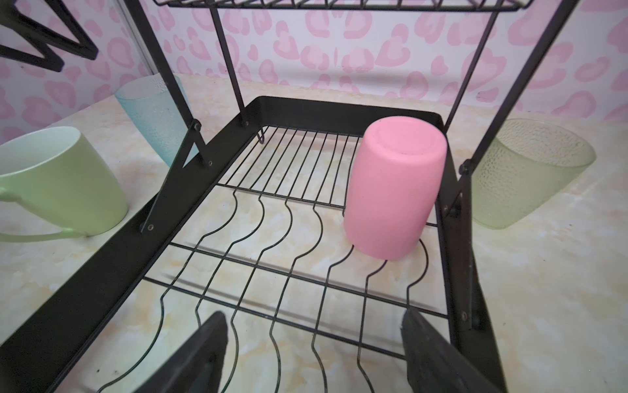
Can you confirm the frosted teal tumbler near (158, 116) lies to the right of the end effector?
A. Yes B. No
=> B.
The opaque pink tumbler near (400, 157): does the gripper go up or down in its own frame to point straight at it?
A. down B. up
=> B.
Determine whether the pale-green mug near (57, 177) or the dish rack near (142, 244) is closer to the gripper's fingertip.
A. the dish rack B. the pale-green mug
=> A.
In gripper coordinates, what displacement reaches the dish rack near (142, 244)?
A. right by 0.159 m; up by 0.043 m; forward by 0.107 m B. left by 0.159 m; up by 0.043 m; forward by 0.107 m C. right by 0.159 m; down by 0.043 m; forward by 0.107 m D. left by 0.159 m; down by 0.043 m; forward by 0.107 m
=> D.
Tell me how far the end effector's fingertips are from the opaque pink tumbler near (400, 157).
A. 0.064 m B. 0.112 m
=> B.
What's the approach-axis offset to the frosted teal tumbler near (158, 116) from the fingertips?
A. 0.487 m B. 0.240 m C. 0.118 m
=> B.
